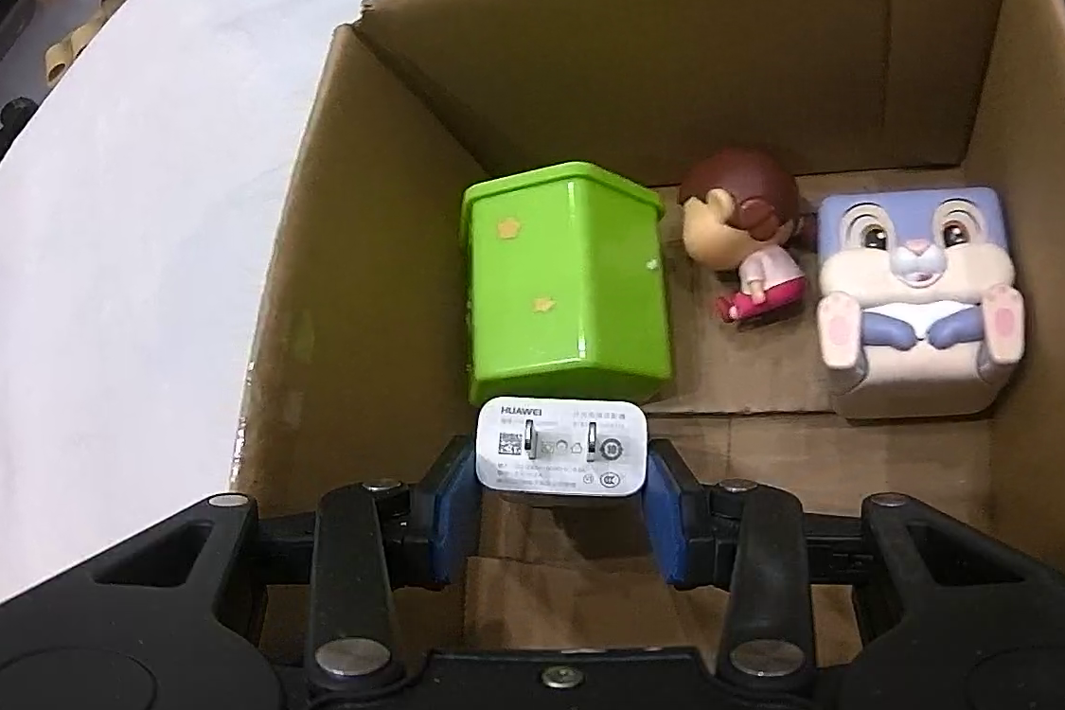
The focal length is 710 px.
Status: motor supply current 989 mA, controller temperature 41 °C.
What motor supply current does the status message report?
The reported motor supply current is 989 mA.

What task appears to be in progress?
The gripper appears to be picking up a charger from a cardboard box or placing it there.

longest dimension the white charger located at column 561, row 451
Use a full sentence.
The length of the white charger located at column 561, row 451 is about 3 cm.

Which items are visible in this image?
A white Huawei charger, a green container, a brown-haired figurine, a bunny-shaped cube, a cardboard box, a white surface and a black gripper are visible.

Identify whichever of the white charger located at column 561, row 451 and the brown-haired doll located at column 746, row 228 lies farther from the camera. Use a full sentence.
Of the two, the white charger located at column 561, row 451 and the brown-haired doll located at column 746, row 228, the farther is the brown-haired doll.

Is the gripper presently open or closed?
The gripper is partly open, with its jaws on either side of a white charger.

